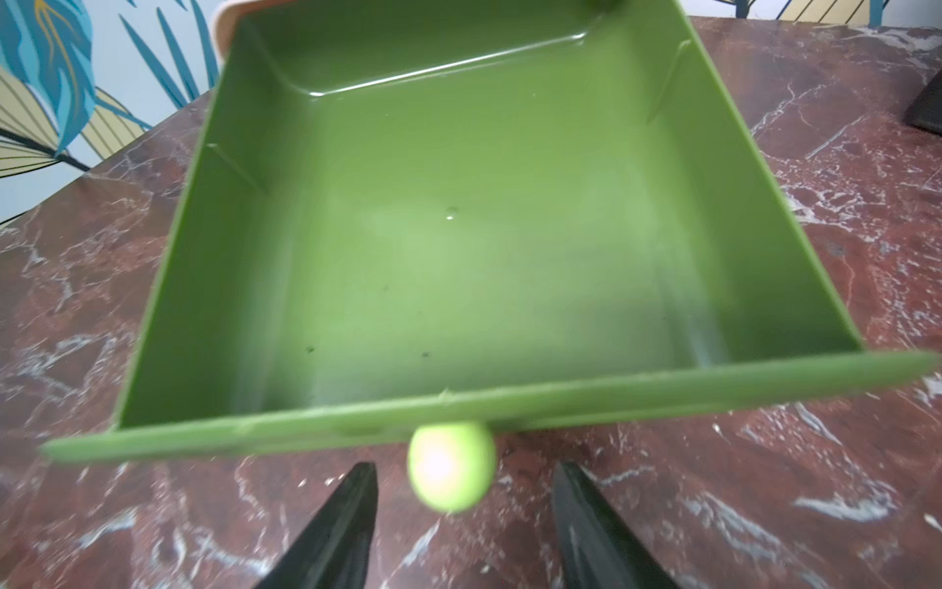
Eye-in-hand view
Break down the path from the hand to the green drawer at pixel [459, 230] into its three gripper-frame parts. Report lengths in inches. 0 inches left, 2 inches up and 3 inches forward, relative to the hand.
